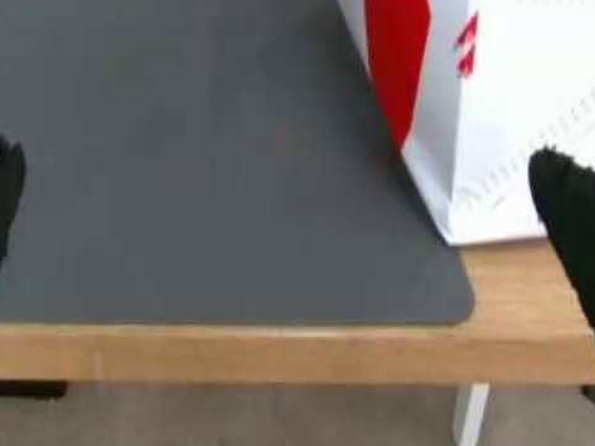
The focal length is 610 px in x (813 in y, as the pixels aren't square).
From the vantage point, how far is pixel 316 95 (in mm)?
432

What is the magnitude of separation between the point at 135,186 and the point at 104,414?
0.94 meters

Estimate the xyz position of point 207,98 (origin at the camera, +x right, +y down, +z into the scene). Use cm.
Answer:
(-6.5, -6.7, 42.5)

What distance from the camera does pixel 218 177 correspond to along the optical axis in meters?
0.37

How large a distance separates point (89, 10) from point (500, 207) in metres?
0.38

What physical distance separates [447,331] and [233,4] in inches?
12.93

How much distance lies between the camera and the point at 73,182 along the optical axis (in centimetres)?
35.6

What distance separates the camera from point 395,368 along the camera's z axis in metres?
0.31

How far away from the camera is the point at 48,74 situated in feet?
1.46

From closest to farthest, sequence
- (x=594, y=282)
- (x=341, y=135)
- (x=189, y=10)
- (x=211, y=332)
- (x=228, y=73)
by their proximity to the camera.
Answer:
(x=594, y=282)
(x=211, y=332)
(x=341, y=135)
(x=228, y=73)
(x=189, y=10)

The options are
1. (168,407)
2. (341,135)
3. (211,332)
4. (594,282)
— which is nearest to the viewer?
(594,282)

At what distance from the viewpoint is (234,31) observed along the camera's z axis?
498mm

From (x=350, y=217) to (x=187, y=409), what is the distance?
964mm

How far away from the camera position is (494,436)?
1.28 metres

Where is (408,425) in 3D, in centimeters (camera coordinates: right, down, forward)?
(21.8, 30.1, 127.3)

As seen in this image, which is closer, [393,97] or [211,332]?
[211,332]

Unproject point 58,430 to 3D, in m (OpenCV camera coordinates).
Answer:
(-0.472, 0.306, 1.173)

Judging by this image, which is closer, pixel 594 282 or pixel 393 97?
pixel 594 282

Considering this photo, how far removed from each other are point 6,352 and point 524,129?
0.863ft

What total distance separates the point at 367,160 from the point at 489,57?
11.2 centimetres

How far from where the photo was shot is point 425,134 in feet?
1.04

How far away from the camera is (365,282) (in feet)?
1.03

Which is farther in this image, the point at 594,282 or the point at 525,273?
the point at 525,273
